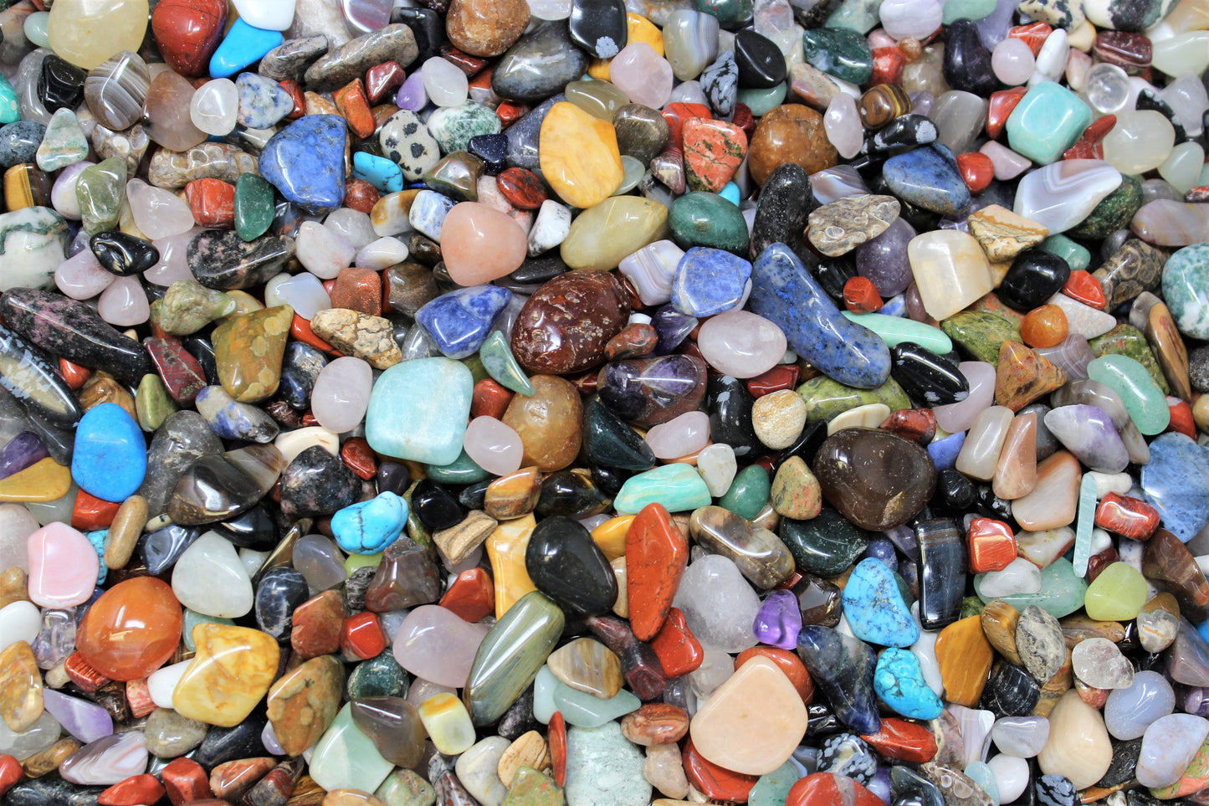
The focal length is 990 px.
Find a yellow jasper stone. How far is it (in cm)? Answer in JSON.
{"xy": [579, 155], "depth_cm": 20.5}
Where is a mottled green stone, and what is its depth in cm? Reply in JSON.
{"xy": [847, 397], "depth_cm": 20.2}
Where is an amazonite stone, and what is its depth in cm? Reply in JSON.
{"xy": [420, 410], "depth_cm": 19.5}
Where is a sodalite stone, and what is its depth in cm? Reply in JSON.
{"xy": [817, 320], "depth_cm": 20.2}
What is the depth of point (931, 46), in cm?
23.2
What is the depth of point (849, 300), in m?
0.210
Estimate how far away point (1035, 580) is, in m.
0.197
